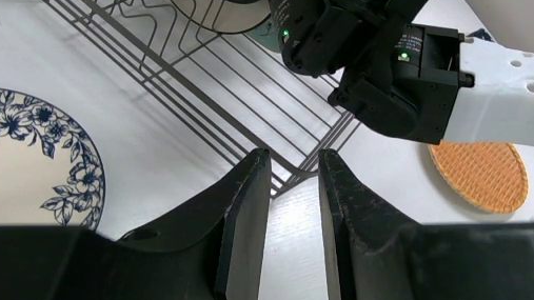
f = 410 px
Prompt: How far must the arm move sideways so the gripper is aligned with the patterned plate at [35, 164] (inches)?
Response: 9.8in left.

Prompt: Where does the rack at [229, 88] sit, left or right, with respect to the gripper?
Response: Left.

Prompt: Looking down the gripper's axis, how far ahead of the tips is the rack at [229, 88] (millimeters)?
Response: ~266mm.

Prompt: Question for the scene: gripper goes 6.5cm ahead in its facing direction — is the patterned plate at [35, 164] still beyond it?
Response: Yes.

